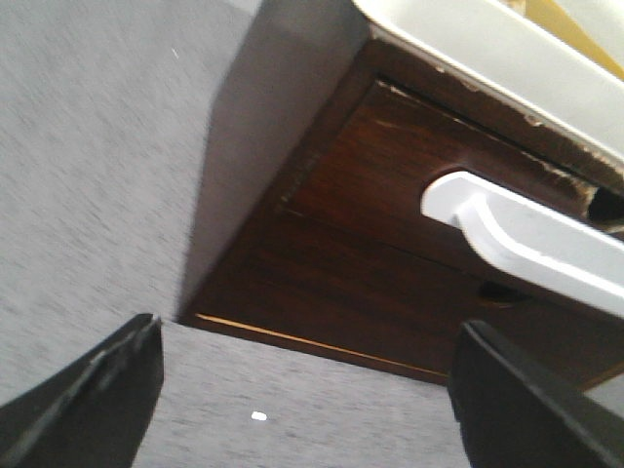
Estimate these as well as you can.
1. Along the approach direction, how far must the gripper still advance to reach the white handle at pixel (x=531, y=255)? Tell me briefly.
Estimated 4.3 inches.
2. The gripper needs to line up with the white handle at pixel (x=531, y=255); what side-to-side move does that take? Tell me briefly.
4.1 inches right, more or less.
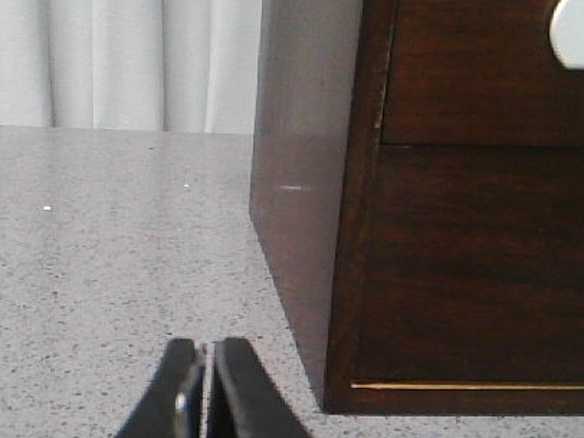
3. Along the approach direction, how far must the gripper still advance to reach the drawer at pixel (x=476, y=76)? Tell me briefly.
Estimated 6.1 inches.
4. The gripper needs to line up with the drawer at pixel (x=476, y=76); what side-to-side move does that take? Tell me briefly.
3.9 inches right, more or less.
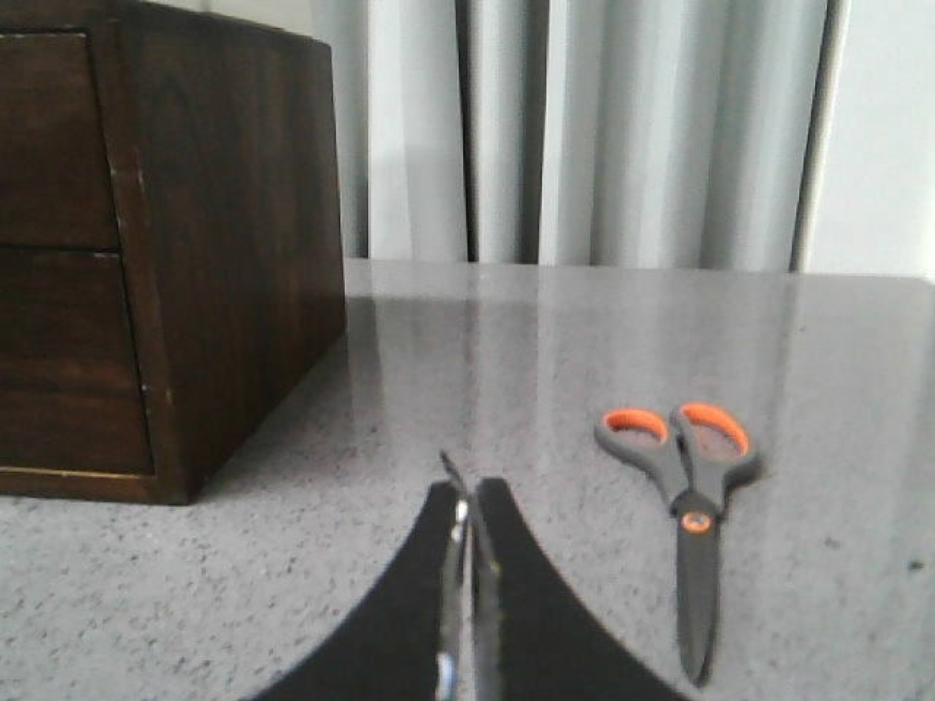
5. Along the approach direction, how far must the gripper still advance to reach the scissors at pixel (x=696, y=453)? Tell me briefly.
Estimated 7.9 inches.
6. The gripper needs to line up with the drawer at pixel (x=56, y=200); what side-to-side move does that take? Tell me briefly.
6.1 inches left, more or less.
